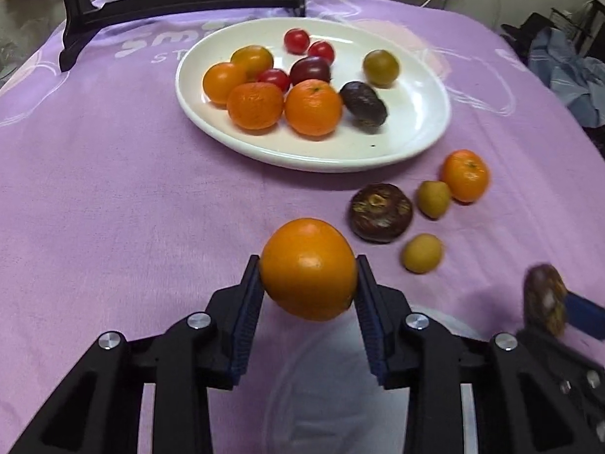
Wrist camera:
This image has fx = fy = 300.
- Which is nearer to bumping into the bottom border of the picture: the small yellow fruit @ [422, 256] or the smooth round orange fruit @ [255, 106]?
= the small yellow fruit
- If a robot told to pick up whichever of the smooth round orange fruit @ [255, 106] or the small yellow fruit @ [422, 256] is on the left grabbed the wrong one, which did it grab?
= the small yellow fruit
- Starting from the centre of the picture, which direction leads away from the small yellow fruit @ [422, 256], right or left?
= left
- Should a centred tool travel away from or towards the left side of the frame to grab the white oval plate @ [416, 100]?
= away from
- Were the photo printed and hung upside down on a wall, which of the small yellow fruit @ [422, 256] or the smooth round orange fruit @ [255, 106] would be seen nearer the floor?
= the smooth round orange fruit
